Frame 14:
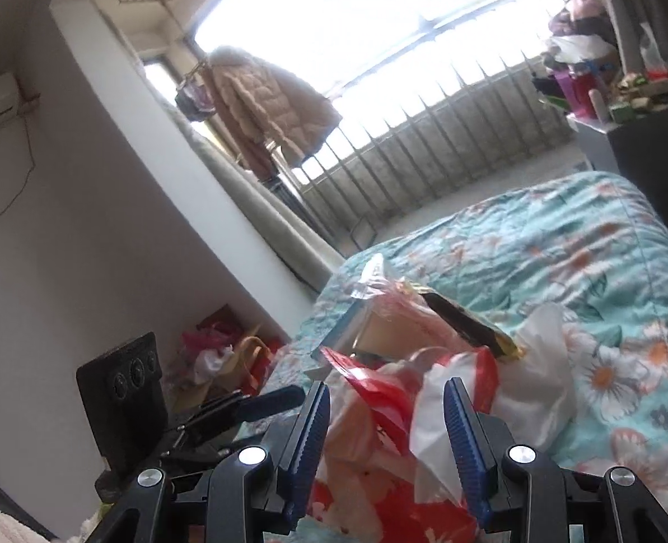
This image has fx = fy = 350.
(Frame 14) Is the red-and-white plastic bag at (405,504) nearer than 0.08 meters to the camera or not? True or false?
false

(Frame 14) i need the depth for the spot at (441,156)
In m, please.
2.18 meters

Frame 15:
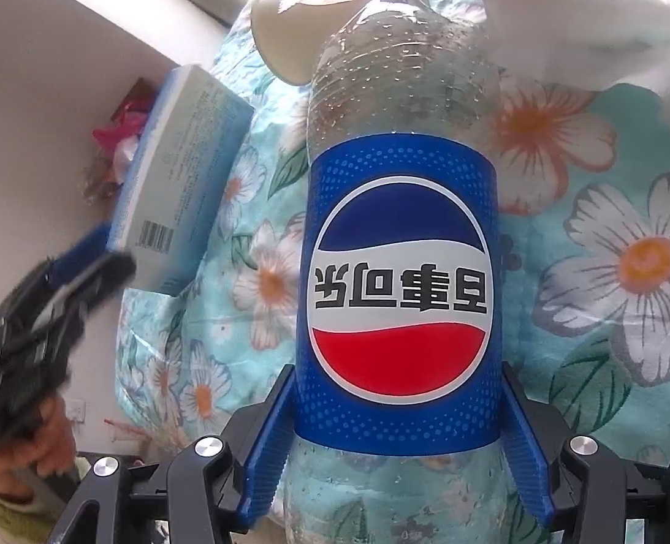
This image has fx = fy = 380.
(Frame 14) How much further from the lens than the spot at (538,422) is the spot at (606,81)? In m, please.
0.57 meters

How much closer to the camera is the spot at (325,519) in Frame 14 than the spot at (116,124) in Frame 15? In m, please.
0.96 meters

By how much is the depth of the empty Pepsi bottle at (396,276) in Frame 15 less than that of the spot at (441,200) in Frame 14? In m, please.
2.17 meters

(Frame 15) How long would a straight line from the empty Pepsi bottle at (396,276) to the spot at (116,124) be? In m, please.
1.46 meters

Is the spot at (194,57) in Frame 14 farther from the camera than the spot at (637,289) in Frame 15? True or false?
true

